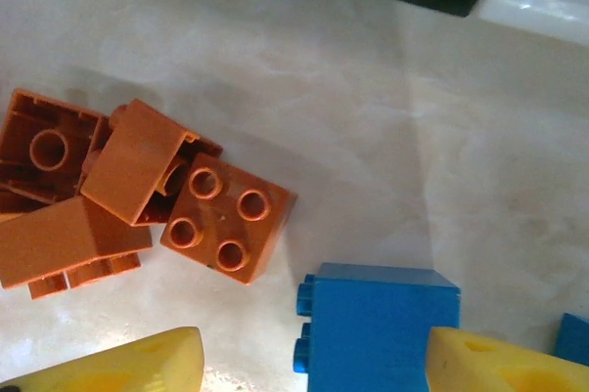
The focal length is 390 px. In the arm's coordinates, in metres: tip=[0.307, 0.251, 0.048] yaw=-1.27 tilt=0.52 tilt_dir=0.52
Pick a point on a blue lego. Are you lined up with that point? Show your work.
Blue lego: at (359, 349)
Going straight down, the gripper lands at: (319, 336)
Gap right in the image ≈ 0.011 m
Gap up in the image ≈ -0.003 m
Image right, in the arm's axes = (cos(yaw), sin(yaw)) = (cos(-1.27), sin(-1.27)) = (0.296, -0.955)
Image up, in the arm's axes = (-sin(yaw), cos(yaw)) = (0.955, 0.296)
Move = gap right × image right + gap up × image up = 0.011 × (0.296, -0.955) + (-0.003) × (0.955, 0.296) = (0.000, -0.011) m
New position = tip + move = (0.307, 0.251) + (0.000, -0.011) = (0.307, 0.240) m
Distance to move = √(0.000² + (-0.011)²) = 0.011 m
Lined up (within 0.02 m)? 0.011 < 0.02, so yes
